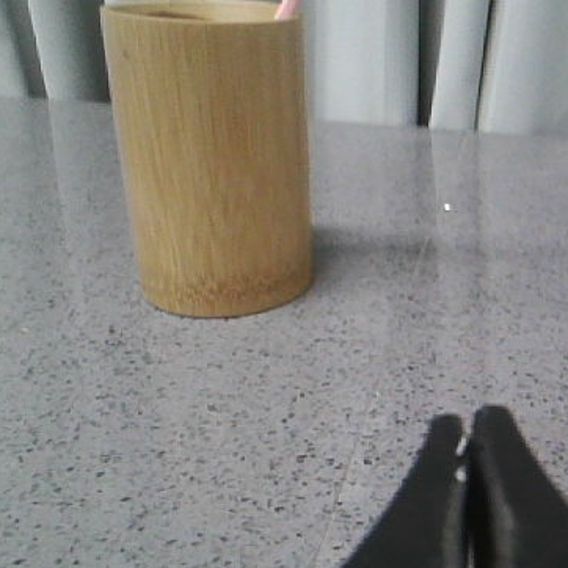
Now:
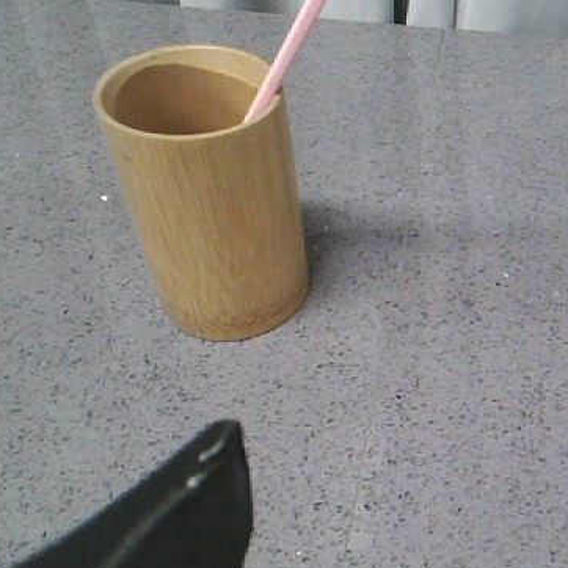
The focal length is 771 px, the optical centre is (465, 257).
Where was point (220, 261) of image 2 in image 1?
[212, 192]
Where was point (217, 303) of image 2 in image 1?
[203, 257]
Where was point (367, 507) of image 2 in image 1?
[367, 462]
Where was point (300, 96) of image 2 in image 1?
[319, 161]
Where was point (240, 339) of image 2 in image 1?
[226, 316]
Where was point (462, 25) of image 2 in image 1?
[483, 128]
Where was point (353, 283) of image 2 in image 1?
[362, 281]
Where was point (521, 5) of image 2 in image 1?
[542, 107]
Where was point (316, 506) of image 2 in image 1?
[300, 458]
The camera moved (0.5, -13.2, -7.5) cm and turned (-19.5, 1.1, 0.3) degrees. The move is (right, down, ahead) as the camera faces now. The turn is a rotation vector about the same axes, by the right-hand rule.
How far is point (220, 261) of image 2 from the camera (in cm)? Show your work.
Match in image 1: (212, 192)
Lens distortion: small
Corrected for the turn = (212, 192) rotated by (19.5, -1.1, -0.3) degrees = (170, -91)
Parallax in y = -91 - 261 = -352 px
Pixels from centre = -91 - 257 = -348 px
Depth = (focal length × move down - pixels from centre × move ahead) / parallax = (771 × (-13.2) - (-348) × (-7.5)) / (-352) = (-10177.2 - 2610) / (-352) = -12787.2 / (-352) = 36.3 cm
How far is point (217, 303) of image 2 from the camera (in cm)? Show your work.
Match in image 1: (203, 257)
Lens distortion: small
Corrected for the turn = (203, 257) rotated by (19.5, -1.1, -0.3) degrees = (169, -15)
Parallax in y = -15 - 303 = -318 px
Pixels from centre = -15 - 257 = -272 px
Depth = (focal length × move down - pixels from centre × move ahead) / parallax = (771 × (-13.2) - (-272) × (-7.5)) / (-318) = (-10177.2 - 2040) / (-318) = -12217.2 / (-318) = 38.4 cm
